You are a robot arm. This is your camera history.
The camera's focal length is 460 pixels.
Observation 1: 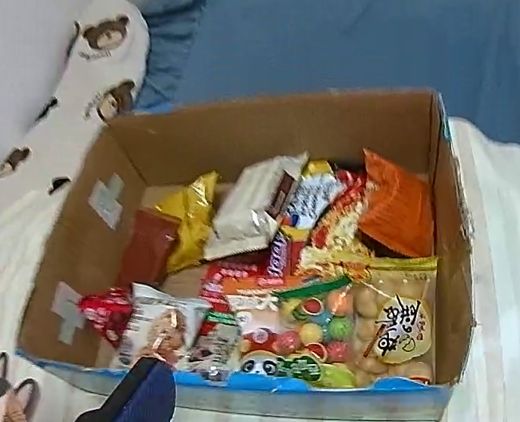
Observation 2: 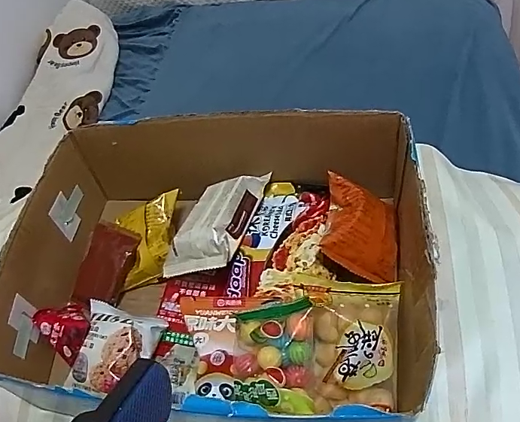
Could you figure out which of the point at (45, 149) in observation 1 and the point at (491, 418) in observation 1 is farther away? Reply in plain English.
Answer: Comparing the point at (491, 418) in observation 1 and the point at (45, 149) in observation 1, the more distant object is the point at (45, 149) in observation 1.
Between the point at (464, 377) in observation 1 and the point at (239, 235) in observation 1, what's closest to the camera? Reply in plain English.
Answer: Between the point at (239, 235) in observation 1 and the point at (464, 377) in observation 1, the nearer to the camera turns out to be the point at (464, 377) in observation 1.
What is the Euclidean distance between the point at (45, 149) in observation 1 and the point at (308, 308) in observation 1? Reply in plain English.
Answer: The distance separating the point at (45, 149) in observation 1 and the point at (308, 308) in observation 1 is roughly 1.104 metres.
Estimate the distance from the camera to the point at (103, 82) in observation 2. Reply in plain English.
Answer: From where the picture was taken, the point at (103, 82) in observation 2 is about 1.632 metres away.
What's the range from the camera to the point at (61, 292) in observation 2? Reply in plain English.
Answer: Relative to the camera, the point at (61, 292) in observation 2 sits at a depth of 0.464 metres.
